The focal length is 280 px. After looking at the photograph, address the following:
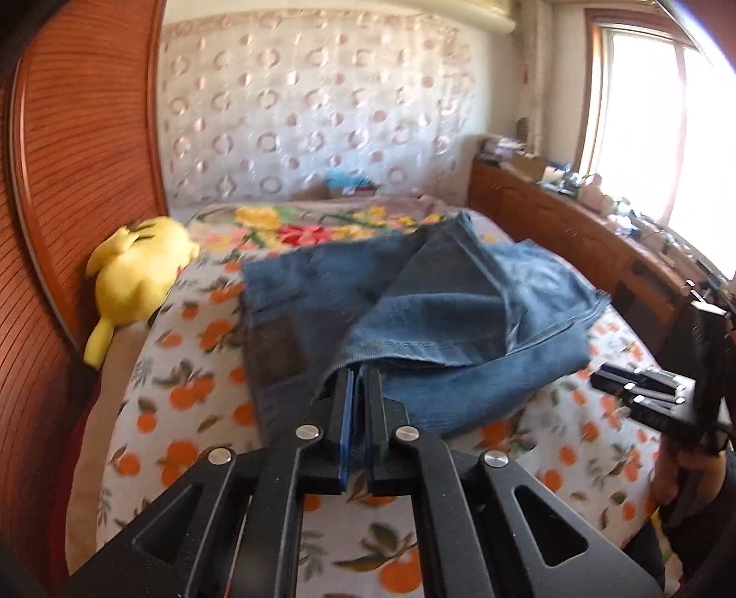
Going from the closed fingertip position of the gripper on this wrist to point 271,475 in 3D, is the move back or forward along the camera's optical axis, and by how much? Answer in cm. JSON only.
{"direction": "back", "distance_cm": 7.1}

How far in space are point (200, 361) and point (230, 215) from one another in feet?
3.265

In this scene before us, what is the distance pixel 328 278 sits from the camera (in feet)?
0.907

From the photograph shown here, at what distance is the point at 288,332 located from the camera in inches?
8.89

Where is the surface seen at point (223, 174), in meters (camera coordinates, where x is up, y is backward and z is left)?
(0.909, -1.597, 0.926)

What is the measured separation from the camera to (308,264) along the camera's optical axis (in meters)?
0.286

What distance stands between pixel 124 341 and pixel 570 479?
732 mm

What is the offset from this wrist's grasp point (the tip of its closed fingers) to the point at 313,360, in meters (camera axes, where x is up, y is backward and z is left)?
(-0.003, -0.073, 0.035)

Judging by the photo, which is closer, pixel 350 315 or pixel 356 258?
pixel 350 315

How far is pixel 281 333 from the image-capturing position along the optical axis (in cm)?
22.6

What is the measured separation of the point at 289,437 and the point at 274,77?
1.983 metres

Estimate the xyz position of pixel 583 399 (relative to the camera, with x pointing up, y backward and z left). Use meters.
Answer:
(-0.089, -0.207, -0.220)

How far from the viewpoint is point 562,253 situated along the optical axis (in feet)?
4.100

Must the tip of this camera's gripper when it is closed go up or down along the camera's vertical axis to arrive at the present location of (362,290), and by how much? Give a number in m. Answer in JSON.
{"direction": "up", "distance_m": 0.052}

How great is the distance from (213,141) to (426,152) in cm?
147.2

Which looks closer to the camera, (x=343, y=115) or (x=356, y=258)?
(x=356, y=258)

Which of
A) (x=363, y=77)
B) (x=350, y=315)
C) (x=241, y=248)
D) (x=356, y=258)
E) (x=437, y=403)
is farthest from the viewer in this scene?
(x=363, y=77)

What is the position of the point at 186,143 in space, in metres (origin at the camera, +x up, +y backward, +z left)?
(1.099, -1.384, 1.162)

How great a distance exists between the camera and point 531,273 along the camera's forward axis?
37.7 centimetres

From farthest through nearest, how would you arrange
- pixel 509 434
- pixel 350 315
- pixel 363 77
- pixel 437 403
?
pixel 363 77 > pixel 350 315 > pixel 509 434 > pixel 437 403

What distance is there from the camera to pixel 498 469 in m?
0.058

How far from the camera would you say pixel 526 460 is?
0.544ft

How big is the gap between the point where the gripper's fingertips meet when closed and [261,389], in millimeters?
95

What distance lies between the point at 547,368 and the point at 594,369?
0.426 ft

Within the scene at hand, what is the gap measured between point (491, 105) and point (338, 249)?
223.3 cm

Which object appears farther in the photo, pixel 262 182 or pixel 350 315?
pixel 262 182

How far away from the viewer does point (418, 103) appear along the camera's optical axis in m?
1.543
